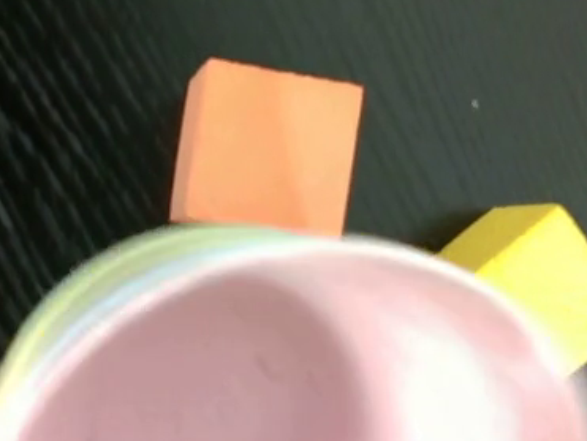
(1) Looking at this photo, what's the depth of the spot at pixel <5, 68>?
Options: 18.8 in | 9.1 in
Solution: 9.1 in
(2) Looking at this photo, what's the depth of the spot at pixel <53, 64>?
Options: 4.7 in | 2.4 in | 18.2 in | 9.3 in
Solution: 9.3 in
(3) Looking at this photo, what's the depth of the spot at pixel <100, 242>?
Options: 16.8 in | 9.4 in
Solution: 9.4 in
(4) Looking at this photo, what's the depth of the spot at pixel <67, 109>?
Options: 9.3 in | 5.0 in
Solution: 9.3 in
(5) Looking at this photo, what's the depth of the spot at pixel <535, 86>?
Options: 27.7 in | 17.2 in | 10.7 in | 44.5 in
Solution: 10.7 in
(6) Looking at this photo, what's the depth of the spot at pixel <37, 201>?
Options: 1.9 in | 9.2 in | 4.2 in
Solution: 9.2 in
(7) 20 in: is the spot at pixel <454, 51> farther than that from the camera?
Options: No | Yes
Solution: No
